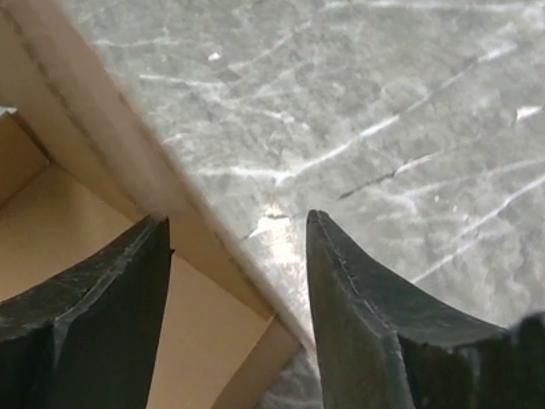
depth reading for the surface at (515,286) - 0.31 m
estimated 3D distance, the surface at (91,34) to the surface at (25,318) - 0.49 m
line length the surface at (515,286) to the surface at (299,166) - 0.16 m
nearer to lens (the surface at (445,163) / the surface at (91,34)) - the surface at (445,163)
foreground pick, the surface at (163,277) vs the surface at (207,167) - the surface at (163,277)
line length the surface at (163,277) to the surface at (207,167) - 0.27 m
